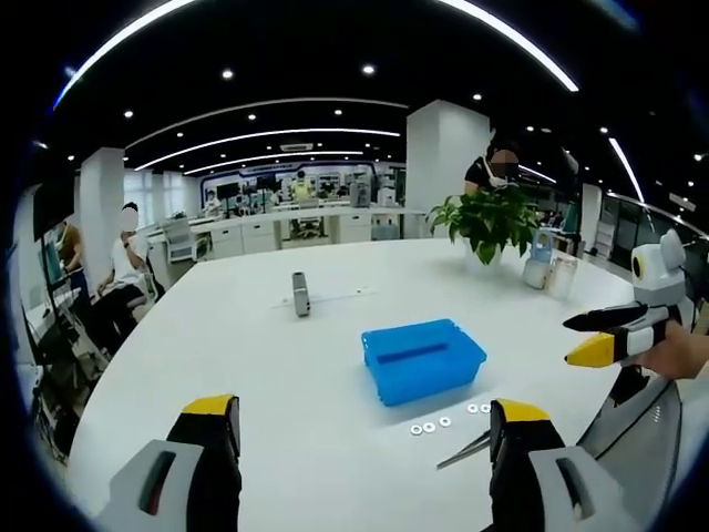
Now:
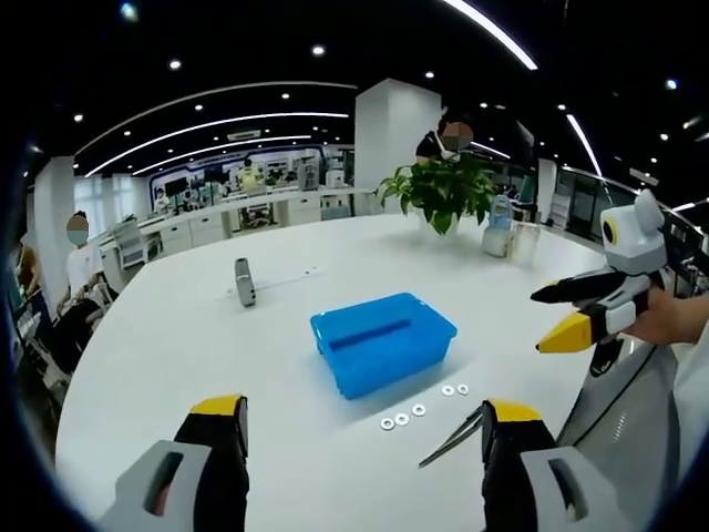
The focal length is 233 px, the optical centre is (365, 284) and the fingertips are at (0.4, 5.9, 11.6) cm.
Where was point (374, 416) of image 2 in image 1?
[406, 422]
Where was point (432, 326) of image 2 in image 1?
[466, 351]
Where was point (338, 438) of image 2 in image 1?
[373, 438]
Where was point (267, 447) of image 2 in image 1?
[308, 441]
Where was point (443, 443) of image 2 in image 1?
[461, 450]
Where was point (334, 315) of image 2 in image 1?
[381, 333]
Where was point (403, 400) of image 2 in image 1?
[433, 412]
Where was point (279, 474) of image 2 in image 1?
[316, 465]
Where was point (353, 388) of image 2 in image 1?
[393, 397]
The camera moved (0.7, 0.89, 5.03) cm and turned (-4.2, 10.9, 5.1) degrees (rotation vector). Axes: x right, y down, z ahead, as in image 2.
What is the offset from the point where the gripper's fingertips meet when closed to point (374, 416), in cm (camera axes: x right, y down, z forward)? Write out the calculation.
In image 1: (406, 422)
Lens distortion: too large to triangulate
Estimated depth: about 23.6 cm
Right of the camera: about 1.1 cm
Down from the camera: about 15.0 cm
Offset = (right, down, depth) - fingertips = (1.1, 15.0, 23.6) - (0.4, 5.9, 11.6) = (0.7, 9.1, 12.0) cm
Between the fingers? no
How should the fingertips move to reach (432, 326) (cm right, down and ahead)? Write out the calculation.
In image 1: (466, 351)
Lens distortion: too large to triangulate
Estimated depth: about 33.0 cm
Right of the camera: about 9.9 cm
Down from the camera: about 6.1 cm
Offset = (right, down, depth) - fingertips = (9.9, 6.1, 33.0) - (0.4, 5.9, 11.6) = (9.5, 0.2, 21.4) cm
Between the fingers? no
